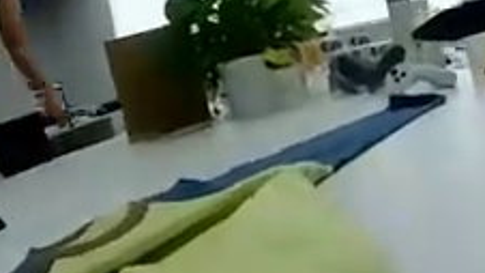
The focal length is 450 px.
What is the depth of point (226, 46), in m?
0.977
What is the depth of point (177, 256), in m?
0.304
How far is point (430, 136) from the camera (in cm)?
47.9
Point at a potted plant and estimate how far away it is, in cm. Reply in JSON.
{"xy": [239, 26], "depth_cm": 95.7}
